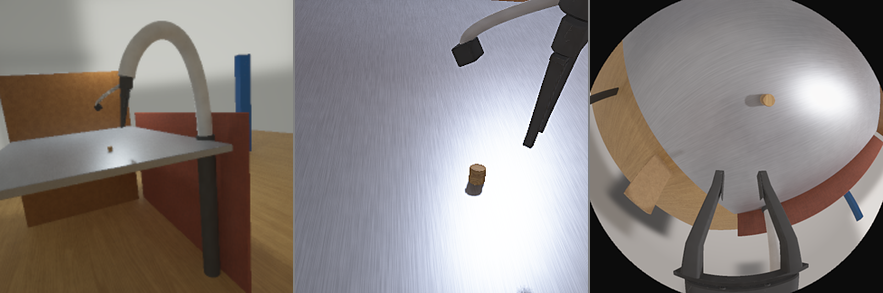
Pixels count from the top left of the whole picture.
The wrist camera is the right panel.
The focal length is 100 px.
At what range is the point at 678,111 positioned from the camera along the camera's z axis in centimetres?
17.5

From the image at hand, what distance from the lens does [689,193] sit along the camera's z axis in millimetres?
1636

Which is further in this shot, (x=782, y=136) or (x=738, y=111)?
(x=782, y=136)

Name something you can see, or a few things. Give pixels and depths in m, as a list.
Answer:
- cylinder (767, 100): 0.148 m

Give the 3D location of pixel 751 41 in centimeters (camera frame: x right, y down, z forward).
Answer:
(2.9, -19.8, 10.4)

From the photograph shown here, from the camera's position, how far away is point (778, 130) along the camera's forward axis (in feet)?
0.656

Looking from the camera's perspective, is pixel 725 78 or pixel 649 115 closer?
pixel 725 78

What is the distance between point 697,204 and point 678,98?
2437mm

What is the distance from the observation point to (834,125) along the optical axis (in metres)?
0.183

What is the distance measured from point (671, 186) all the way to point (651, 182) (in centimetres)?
81.0

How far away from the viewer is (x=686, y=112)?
177 mm

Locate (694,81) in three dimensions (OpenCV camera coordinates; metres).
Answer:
(-0.080, -0.125, 0.147)

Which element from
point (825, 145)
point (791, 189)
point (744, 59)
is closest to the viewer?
point (744, 59)

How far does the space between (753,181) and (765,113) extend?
202 mm

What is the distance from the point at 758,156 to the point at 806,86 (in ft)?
0.678

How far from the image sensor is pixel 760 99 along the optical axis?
164 millimetres

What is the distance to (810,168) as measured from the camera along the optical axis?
268 mm

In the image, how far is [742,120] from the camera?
0.190 m
